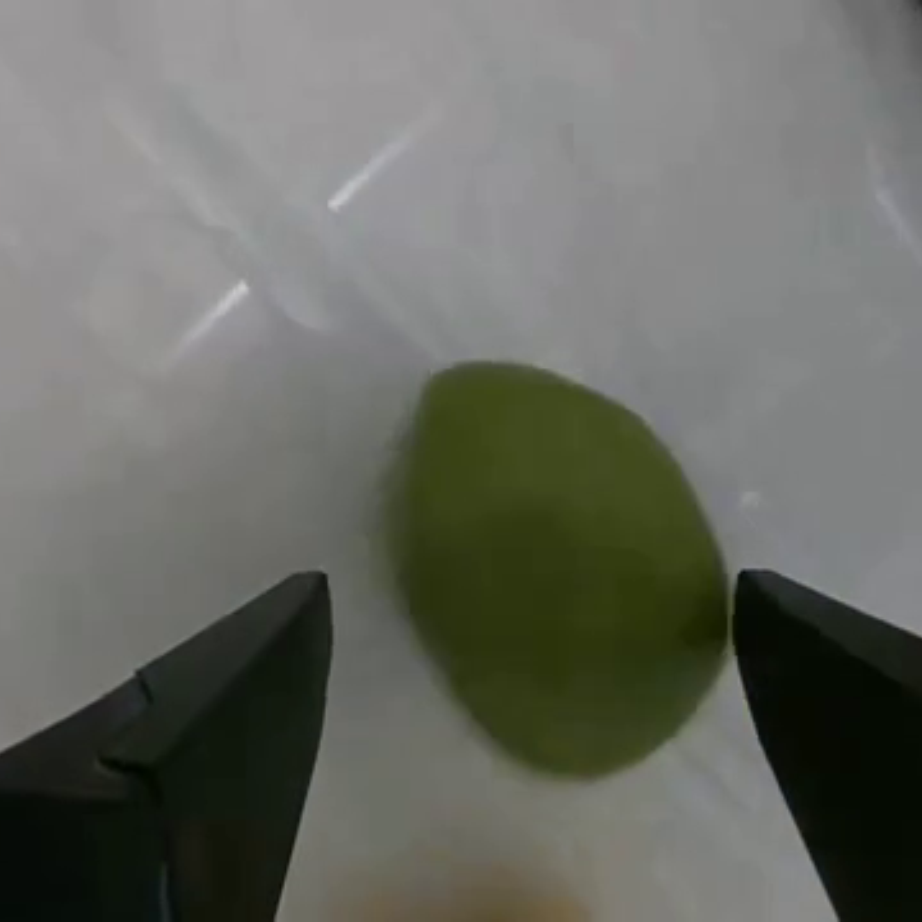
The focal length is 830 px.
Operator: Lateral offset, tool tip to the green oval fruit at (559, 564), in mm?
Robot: 3 mm right
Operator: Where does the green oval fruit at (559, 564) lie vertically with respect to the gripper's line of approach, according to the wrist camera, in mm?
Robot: 4 mm up
